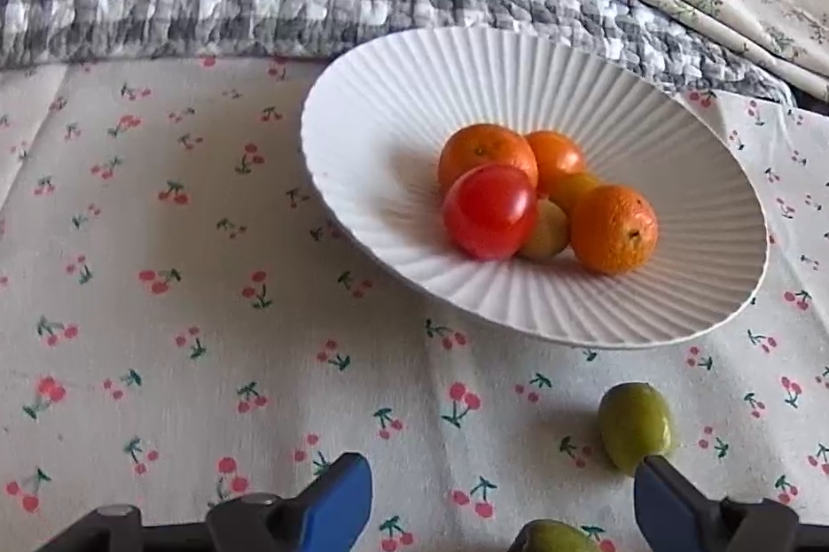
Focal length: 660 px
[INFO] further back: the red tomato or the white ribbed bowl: white ribbed bowl
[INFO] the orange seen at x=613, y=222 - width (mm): 36
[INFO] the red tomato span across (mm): 35
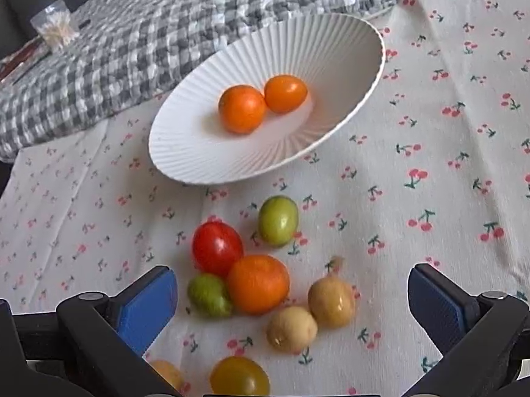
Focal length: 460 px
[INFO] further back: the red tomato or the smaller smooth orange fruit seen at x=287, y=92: smaller smooth orange fruit
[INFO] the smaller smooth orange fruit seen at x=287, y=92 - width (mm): 36
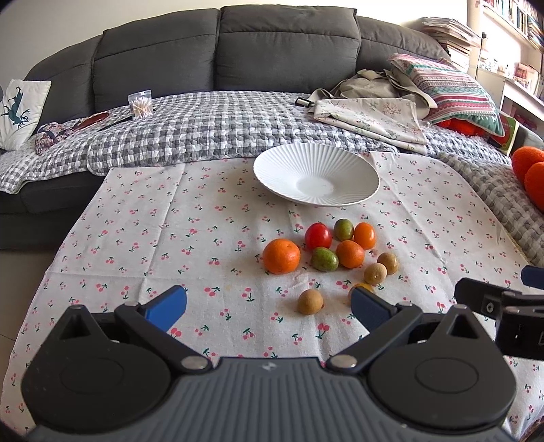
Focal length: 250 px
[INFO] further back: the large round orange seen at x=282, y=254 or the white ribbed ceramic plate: white ribbed ceramic plate
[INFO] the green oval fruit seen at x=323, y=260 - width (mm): 32
